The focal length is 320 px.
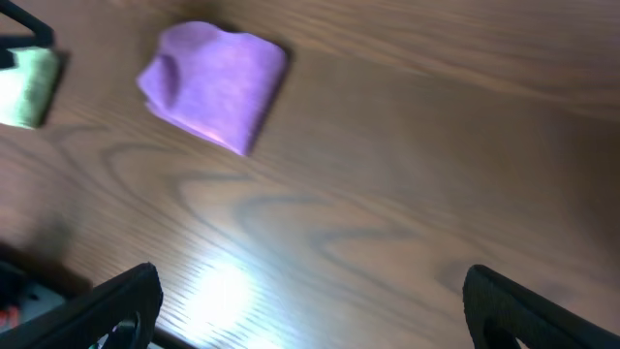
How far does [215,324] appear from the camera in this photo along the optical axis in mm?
353

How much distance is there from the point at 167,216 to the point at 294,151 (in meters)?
0.179

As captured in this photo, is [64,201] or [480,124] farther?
[64,201]

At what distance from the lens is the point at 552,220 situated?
319 mm

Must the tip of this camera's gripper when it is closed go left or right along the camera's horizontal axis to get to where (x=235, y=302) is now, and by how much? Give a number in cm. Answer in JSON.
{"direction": "left", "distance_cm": 8.1}

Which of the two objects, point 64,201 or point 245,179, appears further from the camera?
point 64,201

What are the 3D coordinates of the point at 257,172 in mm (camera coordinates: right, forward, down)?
(-61, 383, -1)

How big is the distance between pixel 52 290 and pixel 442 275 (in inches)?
17.58

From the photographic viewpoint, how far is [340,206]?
35.8cm

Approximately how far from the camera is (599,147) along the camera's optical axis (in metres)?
0.326

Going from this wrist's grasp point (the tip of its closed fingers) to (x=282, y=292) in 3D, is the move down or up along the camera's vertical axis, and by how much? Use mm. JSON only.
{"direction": "down", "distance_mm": 98}

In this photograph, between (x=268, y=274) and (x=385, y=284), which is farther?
(x=268, y=274)

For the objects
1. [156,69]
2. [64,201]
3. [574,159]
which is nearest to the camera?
[574,159]

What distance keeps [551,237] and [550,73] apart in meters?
0.182

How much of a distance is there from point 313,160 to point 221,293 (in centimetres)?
18.7

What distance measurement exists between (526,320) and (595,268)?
339 mm

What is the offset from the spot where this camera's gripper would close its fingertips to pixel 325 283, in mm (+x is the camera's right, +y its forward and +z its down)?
(21, 248, 86)

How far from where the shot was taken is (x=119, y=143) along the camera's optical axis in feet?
1.388

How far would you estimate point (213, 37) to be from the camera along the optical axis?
37.7 cm

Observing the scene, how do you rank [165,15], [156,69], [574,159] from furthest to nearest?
1. [165,15]
2. [156,69]
3. [574,159]

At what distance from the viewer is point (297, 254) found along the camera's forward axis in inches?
13.96

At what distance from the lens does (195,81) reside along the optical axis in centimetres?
38.4

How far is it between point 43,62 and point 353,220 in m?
0.475

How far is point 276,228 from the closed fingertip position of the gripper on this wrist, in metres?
0.274

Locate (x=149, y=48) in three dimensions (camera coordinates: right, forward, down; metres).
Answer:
(-0.226, 0.448, -0.178)

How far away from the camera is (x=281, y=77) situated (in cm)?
40.0

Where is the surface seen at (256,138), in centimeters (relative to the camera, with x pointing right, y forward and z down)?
(-6.3, 39.2, -4.3)
